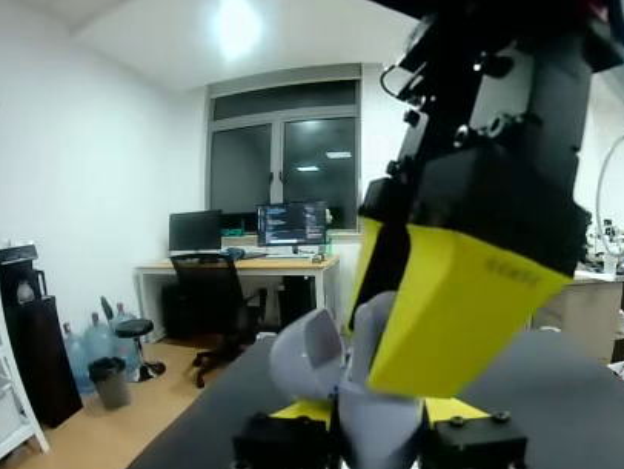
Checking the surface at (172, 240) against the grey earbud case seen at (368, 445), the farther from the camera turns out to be the surface at (172, 240).
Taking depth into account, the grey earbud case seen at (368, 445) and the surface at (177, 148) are 348 cm apart.
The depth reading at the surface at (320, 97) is 304 cm.
